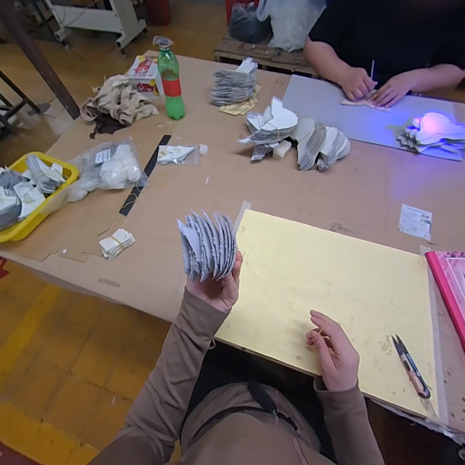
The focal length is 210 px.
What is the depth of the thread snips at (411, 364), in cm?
40.8
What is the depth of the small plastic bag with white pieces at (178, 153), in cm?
65.7
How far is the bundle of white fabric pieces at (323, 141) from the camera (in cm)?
61.4
